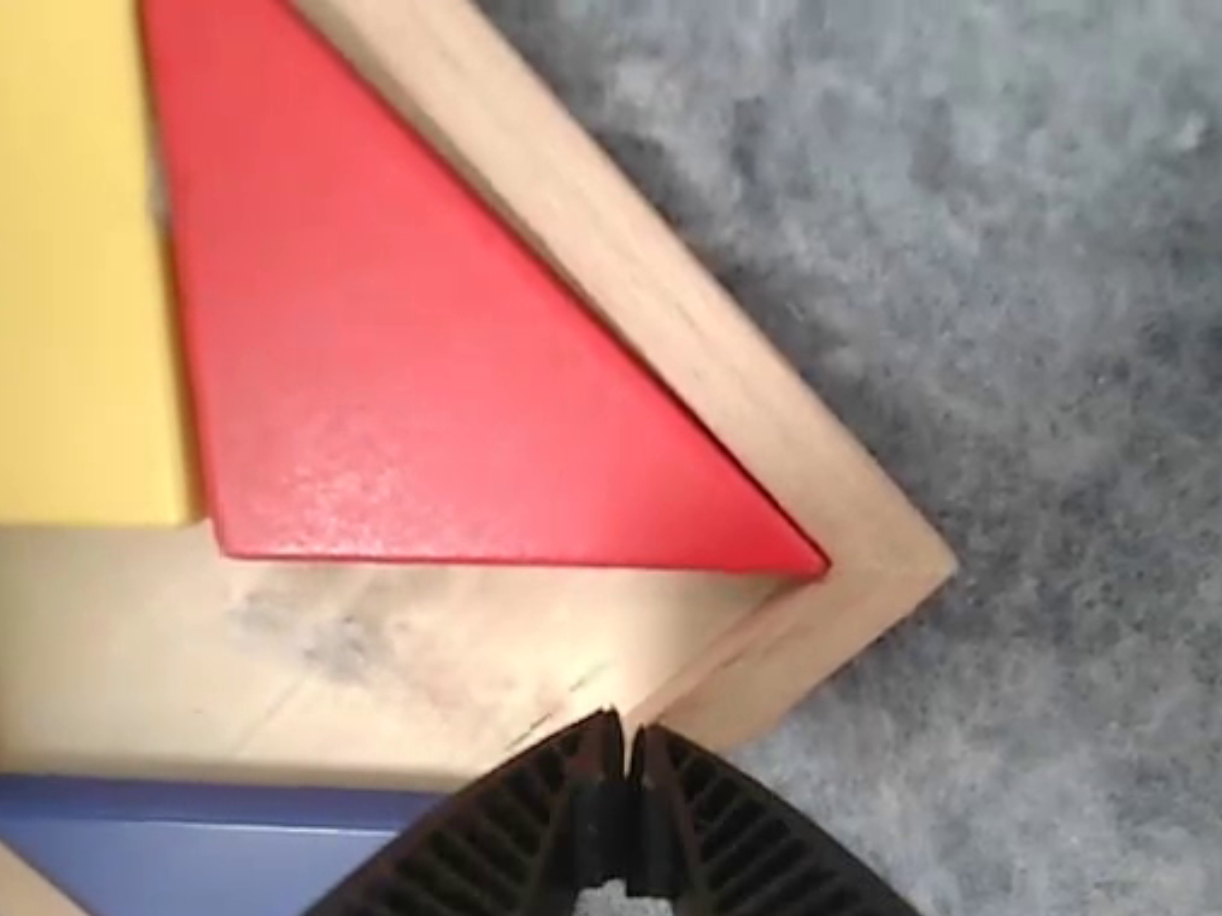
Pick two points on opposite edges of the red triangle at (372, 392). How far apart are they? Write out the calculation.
Actual span ≈ 4.8 cm
Endpoints: (218, 542), (524, 245)
Span in pixels = √((524 − 218)² + (542 − 245)²) = 426 px
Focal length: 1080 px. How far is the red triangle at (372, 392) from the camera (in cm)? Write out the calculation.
Distance from the camera = focal length × actual span ÷ span in pixels = 1080 × 4.8 ÷ 426 = 12.2 cm
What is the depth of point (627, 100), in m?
0.12
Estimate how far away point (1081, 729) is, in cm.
13.6
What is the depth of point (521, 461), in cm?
11.9
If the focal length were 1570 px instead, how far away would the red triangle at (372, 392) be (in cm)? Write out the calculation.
Distance from the camera = focal length × actual span ÷ span in pixels = 1570 × 4.8 ÷ 426 = 17.7 cm
